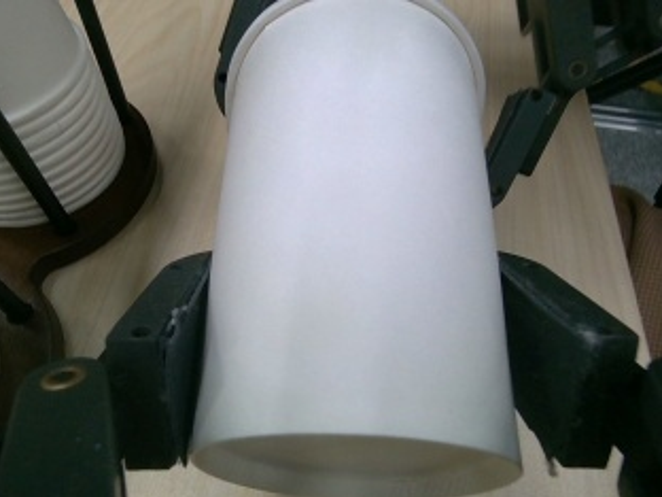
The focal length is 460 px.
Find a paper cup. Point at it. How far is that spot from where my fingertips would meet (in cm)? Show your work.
Where the fingertips would meet: pixel (345, 285), depth ≈ 11.4 cm
Paper cup: pixel (353, 408), depth ≈ 5.9 cm
Forward = object depth - fingertip depth = 5.9 - 11.4 = -5.5 cm
Right of the fingertips ≈ -0.4 cm
Down from the fingertips ≈ 1.2 cm
Straight-line distance = sqrt(forward^2 + right^2 + down^2) = sqrt((-5.5)^2 + (-0.4)^2 + 1.2^2) = 5.6 cm
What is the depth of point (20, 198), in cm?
17.0
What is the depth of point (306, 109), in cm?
7.9
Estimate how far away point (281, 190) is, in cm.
7.5
